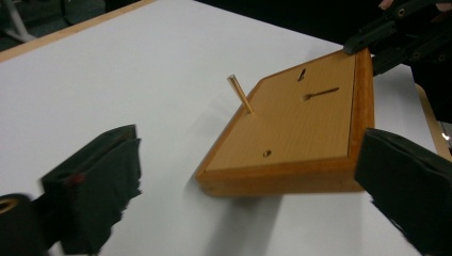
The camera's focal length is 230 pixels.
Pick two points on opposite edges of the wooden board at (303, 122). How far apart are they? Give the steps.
Actual size: about 11.7 cm
Endpoints: (226, 127), (372, 119)
Apparent size = sqrt((372 - 226)^2 + (127 - 119)^2) = 146 px
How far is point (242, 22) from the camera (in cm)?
45.7
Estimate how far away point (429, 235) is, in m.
0.062
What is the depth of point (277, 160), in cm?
14.7
